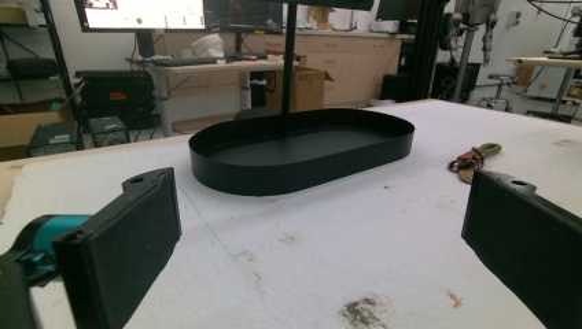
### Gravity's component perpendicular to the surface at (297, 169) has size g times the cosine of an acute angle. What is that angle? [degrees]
88 degrees.

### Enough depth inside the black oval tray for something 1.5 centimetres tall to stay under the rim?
Yes.

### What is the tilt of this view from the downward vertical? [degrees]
68 degrees.

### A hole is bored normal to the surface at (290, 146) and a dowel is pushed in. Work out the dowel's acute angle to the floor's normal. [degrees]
2 degrees.

